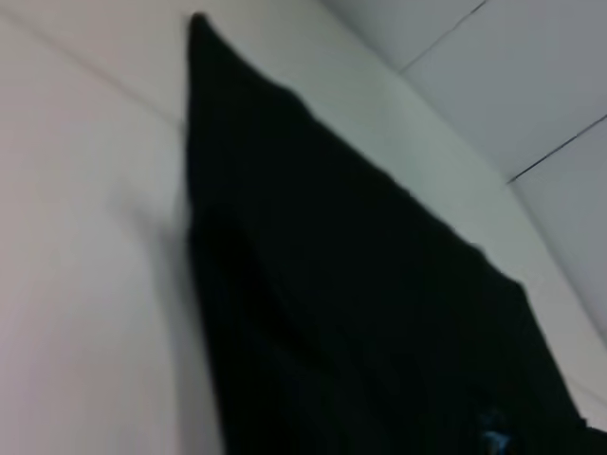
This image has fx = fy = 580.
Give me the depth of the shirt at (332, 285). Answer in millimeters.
369mm.

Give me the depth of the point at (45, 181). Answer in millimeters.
238mm.

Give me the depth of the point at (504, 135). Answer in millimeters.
1126mm.

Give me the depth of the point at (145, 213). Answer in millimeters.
274mm.

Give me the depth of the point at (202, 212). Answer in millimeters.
306mm.

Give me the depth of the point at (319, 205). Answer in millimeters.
429mm.

